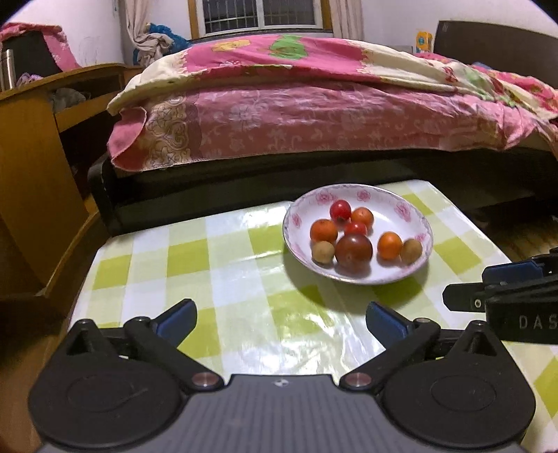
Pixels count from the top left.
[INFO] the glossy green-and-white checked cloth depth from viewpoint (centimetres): 25.1
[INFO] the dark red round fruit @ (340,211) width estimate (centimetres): 2.8
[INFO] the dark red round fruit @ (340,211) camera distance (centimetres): 32.8
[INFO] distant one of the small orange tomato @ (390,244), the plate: plate
